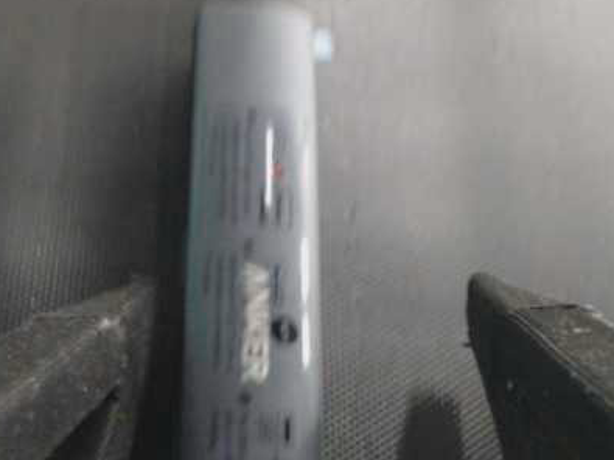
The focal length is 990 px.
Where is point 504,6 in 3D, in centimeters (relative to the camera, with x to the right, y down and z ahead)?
(3.7, -4.2, 18.5)

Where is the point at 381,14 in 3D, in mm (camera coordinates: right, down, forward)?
(14, -39, 180)

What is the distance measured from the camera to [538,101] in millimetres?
178

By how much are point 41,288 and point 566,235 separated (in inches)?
3.46

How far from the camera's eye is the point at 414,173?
169mm

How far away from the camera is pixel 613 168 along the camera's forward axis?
0.574ft

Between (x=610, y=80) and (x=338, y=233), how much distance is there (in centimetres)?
6.2

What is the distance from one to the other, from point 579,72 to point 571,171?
21 millimetres

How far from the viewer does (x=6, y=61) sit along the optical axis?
166mm

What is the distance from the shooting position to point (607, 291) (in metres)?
0.17

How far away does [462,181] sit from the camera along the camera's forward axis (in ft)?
0.56

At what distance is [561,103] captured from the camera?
0.18 meters

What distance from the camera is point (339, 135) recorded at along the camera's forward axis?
16.9 cm

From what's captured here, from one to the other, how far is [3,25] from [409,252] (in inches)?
3.06

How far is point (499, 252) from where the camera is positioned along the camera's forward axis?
16.5cm

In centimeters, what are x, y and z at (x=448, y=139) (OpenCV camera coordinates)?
(2.5, -1.6, 17.2)

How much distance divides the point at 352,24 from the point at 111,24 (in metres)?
0.04

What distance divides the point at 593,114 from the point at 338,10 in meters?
0.05
